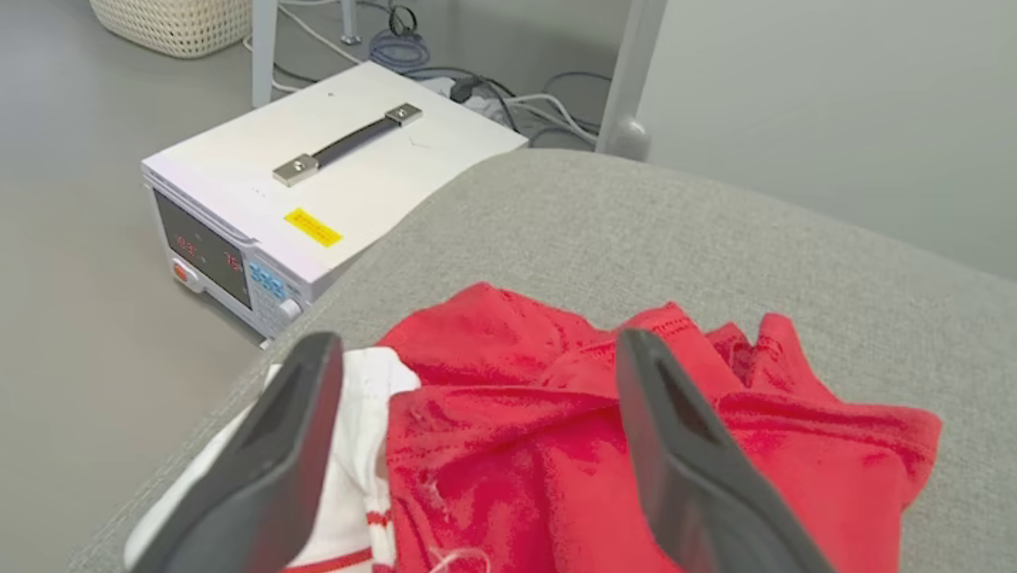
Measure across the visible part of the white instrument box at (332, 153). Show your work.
True span ≈ 37.1 cm
Opposite edges: (172, 278), (422, 84)
Span in pixels = √((422 − 172)² + (278 − 84)²) = 316 px
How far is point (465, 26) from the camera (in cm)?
139.0
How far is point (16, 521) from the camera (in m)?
0.619
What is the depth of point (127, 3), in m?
1.135
